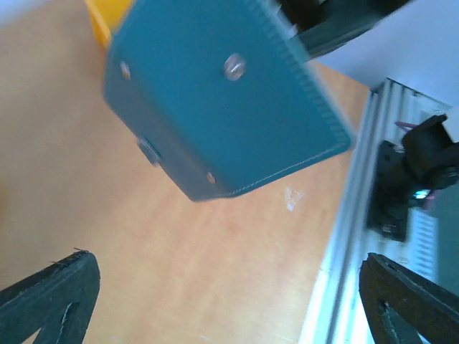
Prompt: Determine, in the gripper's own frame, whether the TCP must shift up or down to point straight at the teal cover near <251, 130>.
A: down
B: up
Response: B

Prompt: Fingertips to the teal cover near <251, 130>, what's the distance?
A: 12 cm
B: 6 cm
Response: B

